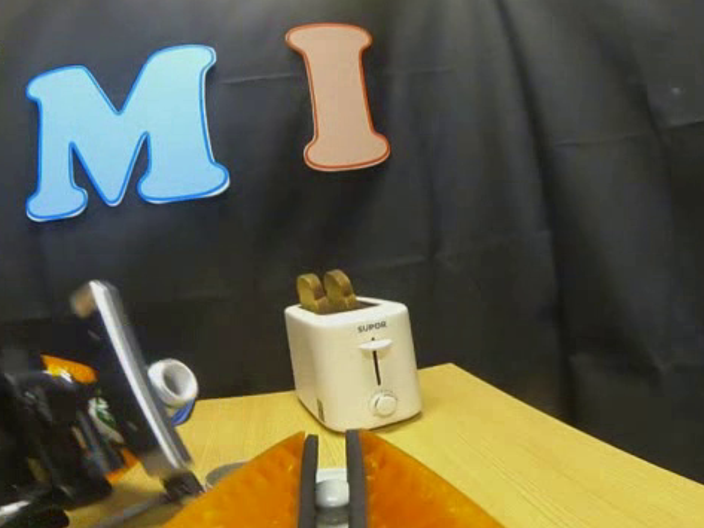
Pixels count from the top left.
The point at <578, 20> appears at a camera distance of 602 mm.
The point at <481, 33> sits 774 mm from the camera.
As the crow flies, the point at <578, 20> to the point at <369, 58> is 392 mm.
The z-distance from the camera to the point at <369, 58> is 807 mm.
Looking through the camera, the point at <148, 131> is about 711 mm away.
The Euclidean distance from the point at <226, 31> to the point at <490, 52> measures 489 mm.
